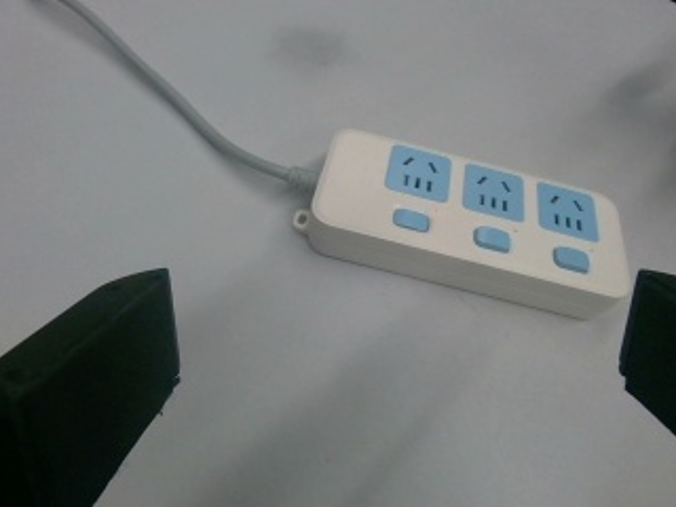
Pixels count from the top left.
Roughly how long would you say the white power strip at (x=429, y=216) is in millimeters? Roughly is fine. Number only.
Answer: 165
Need depth of the white power strip at (x=429, y=216) from the camera. Report lengths in millimeters. Roughly is fine. Number only.
Answer: 234
